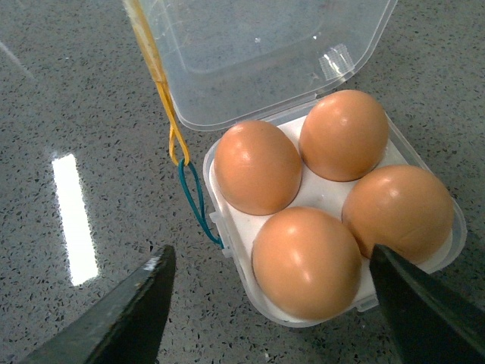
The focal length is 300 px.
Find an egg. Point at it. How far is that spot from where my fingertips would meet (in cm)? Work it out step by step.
Where the fingertips would meet: at (266, 253), depth ≈ 10.0 cm
Egg: at (344, 136), depth ≈ 13.6 cm
Ahead = object depth - fingertip depth = 13.6 - 10.0 = 3.6 cm
Right of the fingertips ≈ 3.8 cm
Down from the fingertips ≈ -4.5 cm
Straight-line distance = √(ahead² + right² + down²) = √(3.6² + 3.8² + (-4.5)²) = 6.9 cm
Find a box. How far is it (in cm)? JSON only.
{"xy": [275, 81], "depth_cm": 18.0}
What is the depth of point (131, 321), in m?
0.071
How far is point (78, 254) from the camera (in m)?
0.178
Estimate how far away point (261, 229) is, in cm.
13.0
